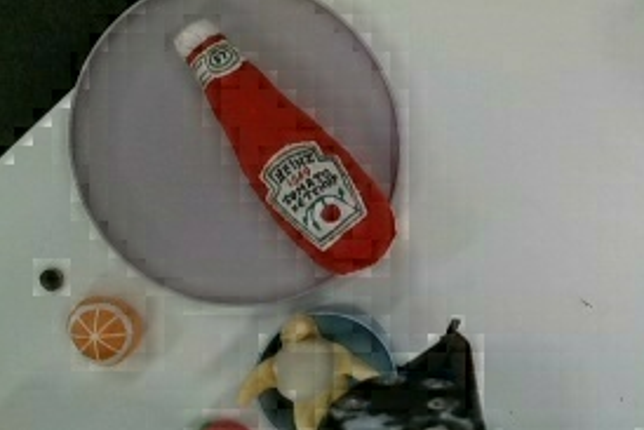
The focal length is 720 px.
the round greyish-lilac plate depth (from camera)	53.7cm.
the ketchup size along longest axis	19.6cm.
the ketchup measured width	5.6cm.
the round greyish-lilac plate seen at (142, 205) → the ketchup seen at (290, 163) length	14.1cm.
